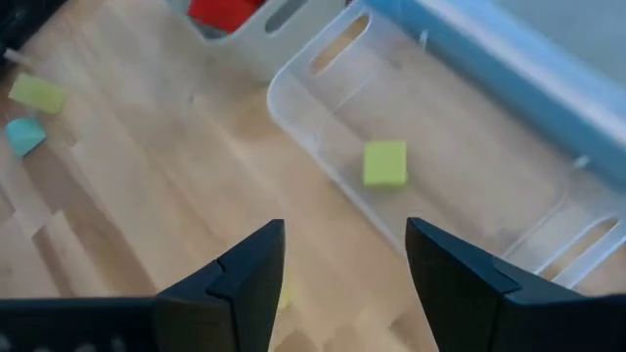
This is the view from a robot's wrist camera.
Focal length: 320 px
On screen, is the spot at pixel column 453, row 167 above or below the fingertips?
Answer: Above
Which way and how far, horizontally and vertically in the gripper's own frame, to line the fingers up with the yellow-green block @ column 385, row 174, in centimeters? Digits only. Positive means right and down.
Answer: [3.8, 2.4]
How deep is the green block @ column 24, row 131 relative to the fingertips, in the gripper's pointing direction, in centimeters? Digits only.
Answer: 25.3
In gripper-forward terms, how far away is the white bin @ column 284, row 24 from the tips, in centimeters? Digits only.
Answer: 17.7
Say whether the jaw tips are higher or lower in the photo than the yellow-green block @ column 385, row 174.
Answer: Lower
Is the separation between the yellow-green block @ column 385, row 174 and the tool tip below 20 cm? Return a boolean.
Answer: True
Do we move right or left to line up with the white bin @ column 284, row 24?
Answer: left
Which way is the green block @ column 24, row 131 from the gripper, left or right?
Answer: left
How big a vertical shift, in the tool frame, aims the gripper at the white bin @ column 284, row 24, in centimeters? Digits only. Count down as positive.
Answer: -8.0
